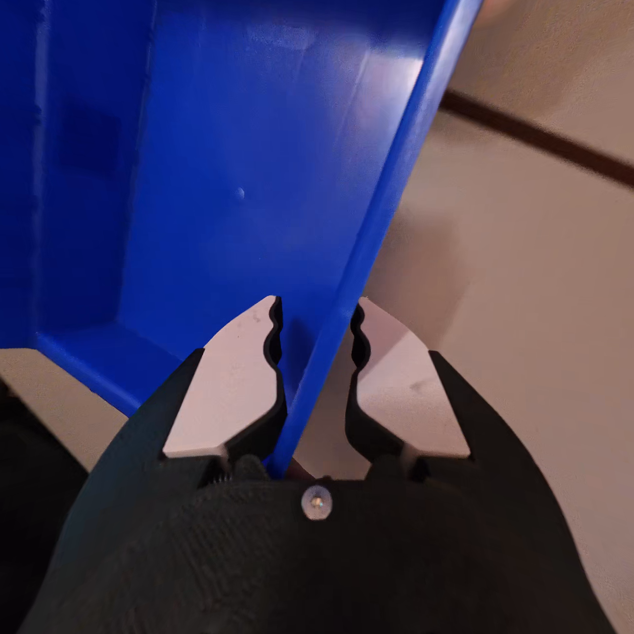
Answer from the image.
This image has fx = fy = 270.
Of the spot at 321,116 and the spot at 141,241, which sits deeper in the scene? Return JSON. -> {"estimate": "spot at 141,241"}
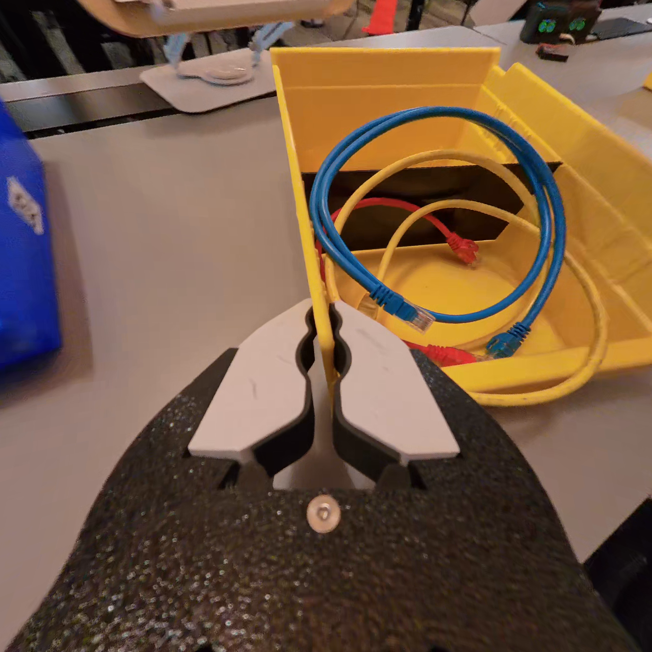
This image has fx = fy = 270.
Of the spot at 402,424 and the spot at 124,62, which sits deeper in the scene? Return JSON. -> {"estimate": "spot at 124,62"}
